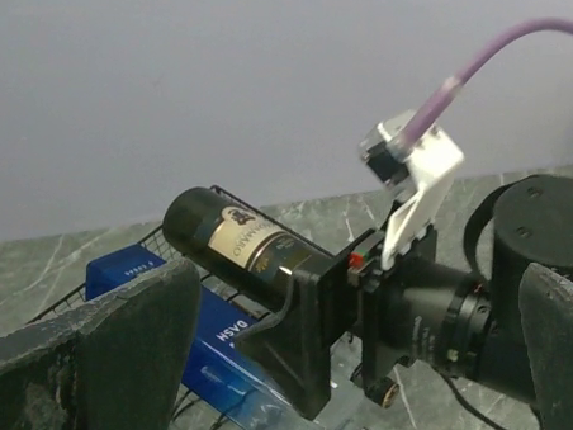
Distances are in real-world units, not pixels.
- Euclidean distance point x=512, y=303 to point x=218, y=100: 55 cm
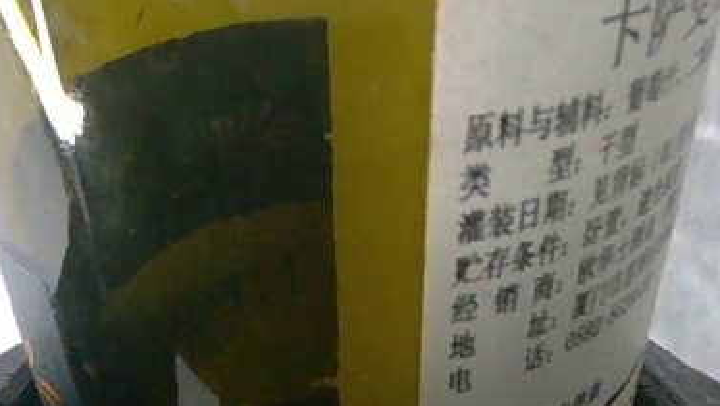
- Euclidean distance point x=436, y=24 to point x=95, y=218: 3 cm
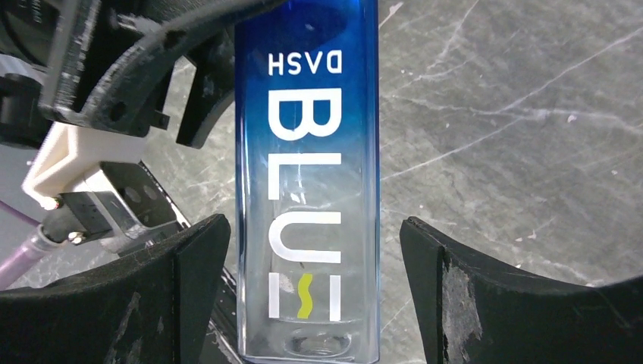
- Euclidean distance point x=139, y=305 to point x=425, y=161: 38 cm
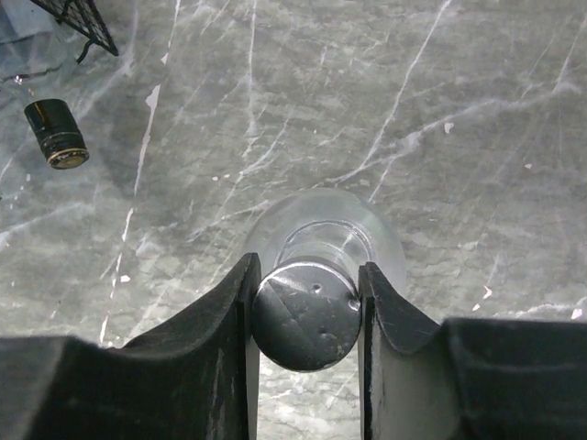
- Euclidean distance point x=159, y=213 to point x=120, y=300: 9 cm
